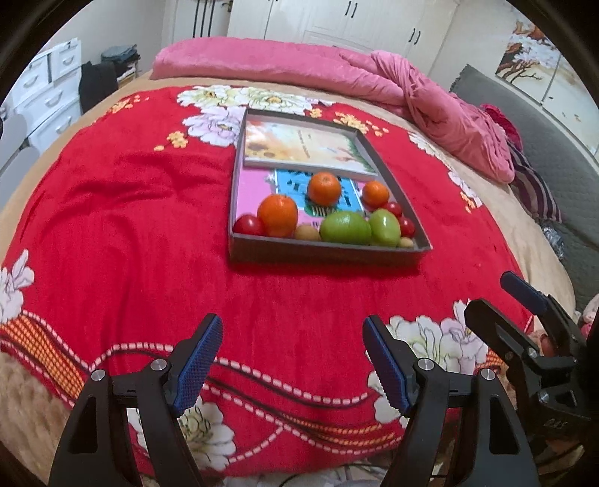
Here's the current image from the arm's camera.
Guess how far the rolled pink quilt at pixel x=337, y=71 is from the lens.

about 59.7 cm

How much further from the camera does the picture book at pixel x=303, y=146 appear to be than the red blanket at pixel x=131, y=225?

about 14.2 cm

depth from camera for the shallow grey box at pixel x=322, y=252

about 21.1 cm

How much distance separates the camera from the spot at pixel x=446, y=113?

about 50.6 cm

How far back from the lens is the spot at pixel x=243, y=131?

about 31.2 cm

